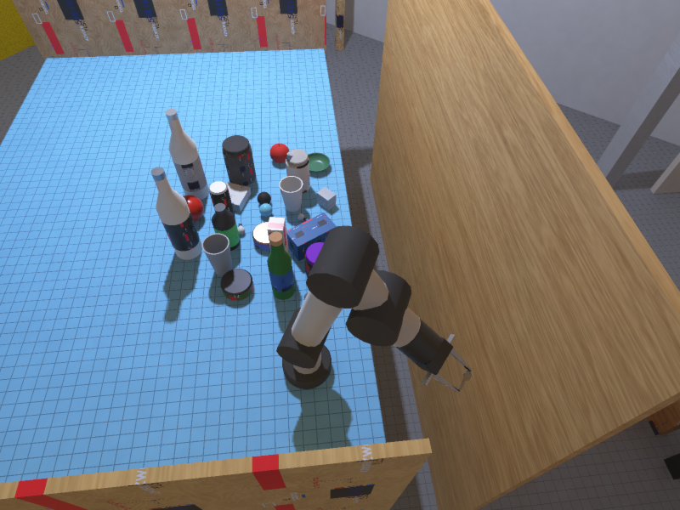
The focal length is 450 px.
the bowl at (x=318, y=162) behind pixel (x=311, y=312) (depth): 0.73 m.
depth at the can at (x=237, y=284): 1.19 m.
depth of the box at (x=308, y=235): 1.25 m.
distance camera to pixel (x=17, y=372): 1.07 m.
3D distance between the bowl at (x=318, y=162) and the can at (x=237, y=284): 0.55 m.
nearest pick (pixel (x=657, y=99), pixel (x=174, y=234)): Pixel (x=174, y=234).
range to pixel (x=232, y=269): 1.21 m.
